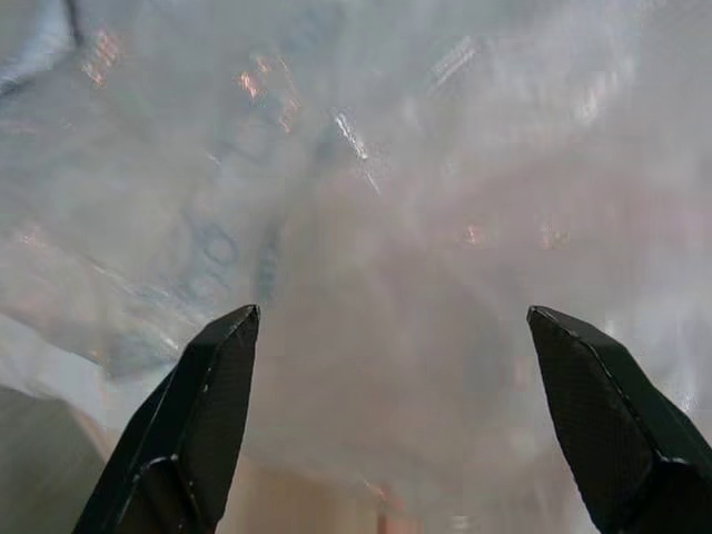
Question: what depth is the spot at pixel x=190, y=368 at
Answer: about 8.1 cm

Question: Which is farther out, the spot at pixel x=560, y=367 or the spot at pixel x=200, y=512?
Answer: the spot at pixel x=560, y=367

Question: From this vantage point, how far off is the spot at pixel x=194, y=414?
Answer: about 7.2 cm

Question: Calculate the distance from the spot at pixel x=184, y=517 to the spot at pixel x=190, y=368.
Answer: about 2.4 cm

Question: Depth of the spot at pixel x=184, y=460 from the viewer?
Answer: about 6.7 cm

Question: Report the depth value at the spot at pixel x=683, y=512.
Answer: about 6.8 cm

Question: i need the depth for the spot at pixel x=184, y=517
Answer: about 7.3 cm

